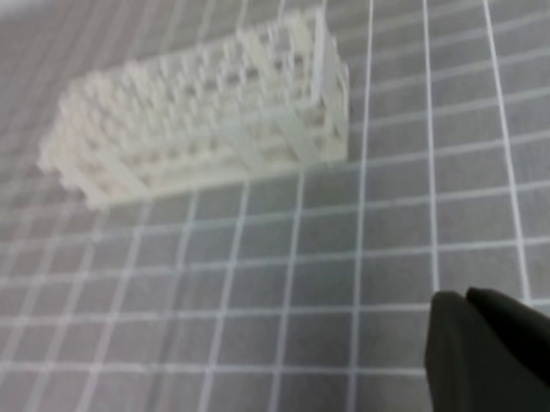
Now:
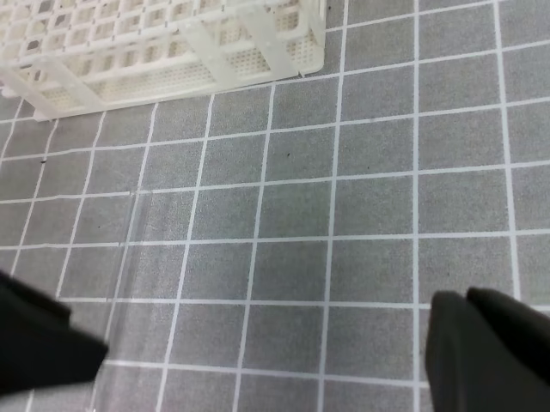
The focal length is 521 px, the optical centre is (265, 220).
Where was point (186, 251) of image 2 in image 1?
[221, 322]
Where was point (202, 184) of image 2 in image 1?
[236, 261]
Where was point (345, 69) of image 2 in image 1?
[367, 160]
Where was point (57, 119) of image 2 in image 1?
[106, 206]
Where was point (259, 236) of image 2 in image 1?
[288, 308]
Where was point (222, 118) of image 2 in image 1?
[254, 202]
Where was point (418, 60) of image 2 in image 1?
[432, 152]
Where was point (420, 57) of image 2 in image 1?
[435, 149]
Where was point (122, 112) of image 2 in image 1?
[166, 199]
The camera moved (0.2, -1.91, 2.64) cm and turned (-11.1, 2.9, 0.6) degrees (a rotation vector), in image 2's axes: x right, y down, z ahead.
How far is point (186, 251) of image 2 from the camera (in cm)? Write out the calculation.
Same point in image 1: (221, 322)
Lens distortion: small
Without the rotation = (221, 322) rotated by (11.1, -2.9, -0.6) degrees = (196, 221)
Shift in y = 221 - 251 = -30 px
Pixels from centre = 221 - 220 = 1 px
Depth = (focal length * move down - pixels from centre * move ahead) / shift = (521 * (-1.91) - 1 * 2.64) / (-30) = (-995.11 - 2.64) / (-30) = -997.75 / (-30) = 33.3 cm
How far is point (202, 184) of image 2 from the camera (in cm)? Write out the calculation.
Same point in image 1: (236, 261)
Lens distortion: small
Without the rotation = (236, 261) rotated by (11.1, -2.9, -0.6) degrees = (209, 160)
Shift in y = 160 - 184 = -24 px
Pixels from centre = 160 - 220 = -60 px
Depth = (focal length * move down - pixels from centre * move ahead) / shift = (521 * (-1.91) - (-60) * 2.64) / (-24) = (-995.11 - (-158.4)) / (-24) = -836.71 / (-24) = 34.9 cm
